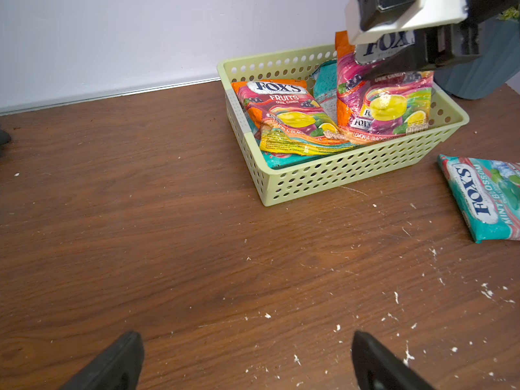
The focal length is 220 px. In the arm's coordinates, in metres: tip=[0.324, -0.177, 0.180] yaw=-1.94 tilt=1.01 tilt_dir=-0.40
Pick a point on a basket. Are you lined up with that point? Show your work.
Basket: pixel (353, 169)
Where the gripper would land if lowered vertically: (235, 341)
Offset right in the image ≈ 0.160 m
Offset up in the image ≈ 0.193 m
Image right, in the arm's axes = (cos(yaw), sin(yaw)) = (cos(-1.94), sin(-1.94)) = (-0.361, -0.933)
Image up, in the arm's axes = (-sin(yaw), cos(yaw)) = (0.933, -0.361)
Move = offset right · image right + offset up · image up = 0.160 · (-0.361, -0.933) + 0.193 · (0.933, -0.361) = (0.122, -0.219) m
New position = tip + move = (0.324, -0.177) + (0.122, -0.219) = (0.446, -0.396) m
Distance to move = √(0.122² + (-0.219)²) = 0.251 m
Lined up (within 0.02 m)? 0.251 ≥ 0.02, so no
